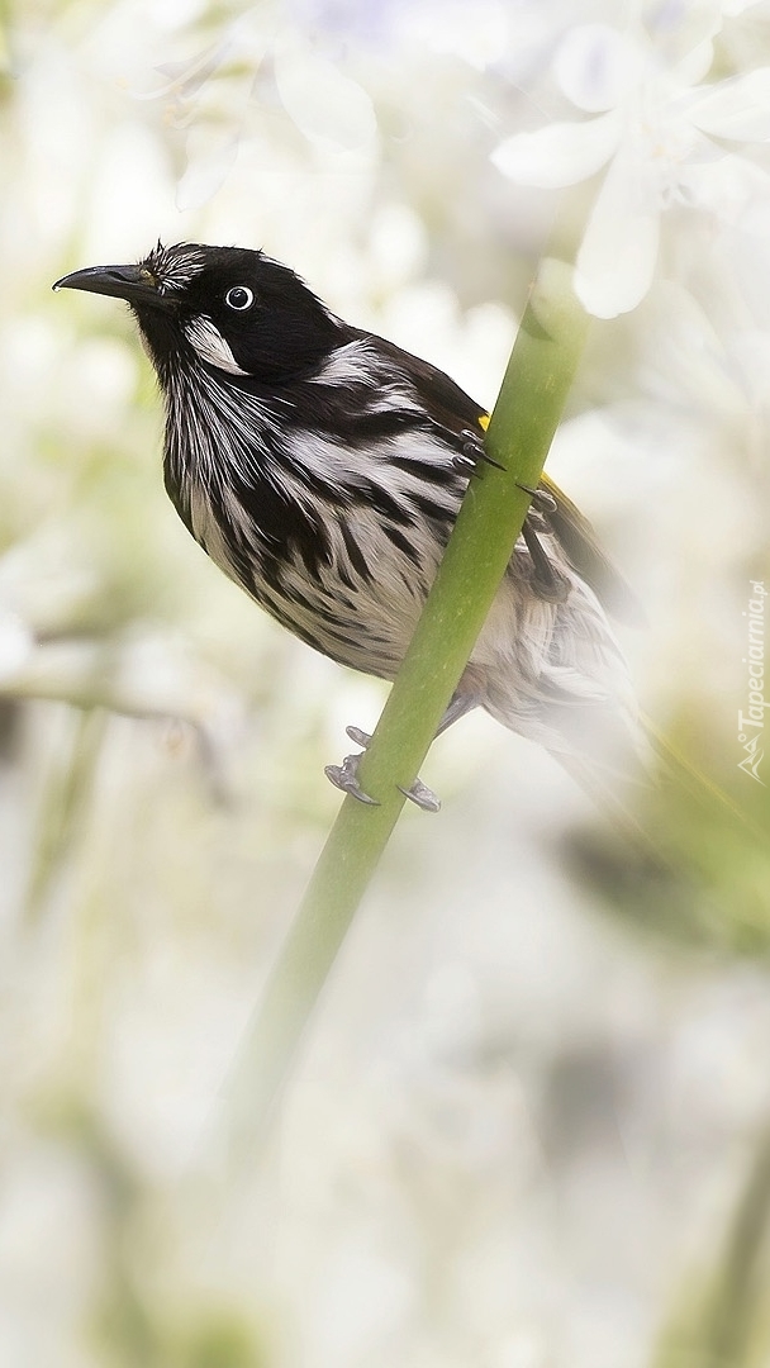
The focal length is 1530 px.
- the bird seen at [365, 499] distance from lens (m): 0.258
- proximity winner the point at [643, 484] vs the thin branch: thin branch
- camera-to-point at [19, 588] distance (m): 0.275
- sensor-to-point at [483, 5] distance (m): 0.290
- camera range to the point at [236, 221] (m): 0.278
